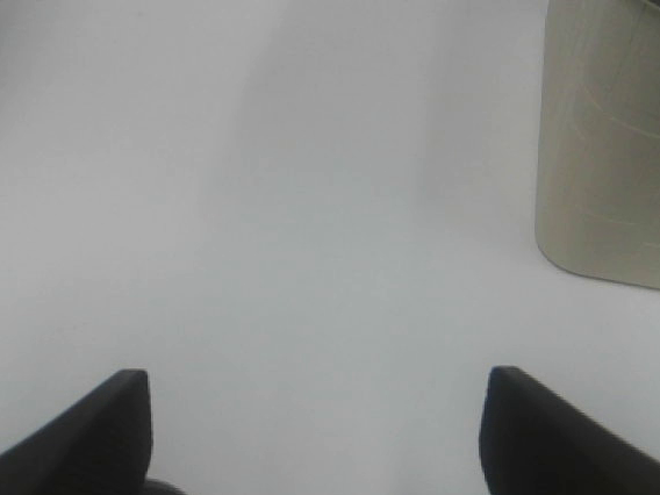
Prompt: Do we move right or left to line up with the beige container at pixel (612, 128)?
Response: right

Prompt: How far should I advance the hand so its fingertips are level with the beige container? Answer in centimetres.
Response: 19.6

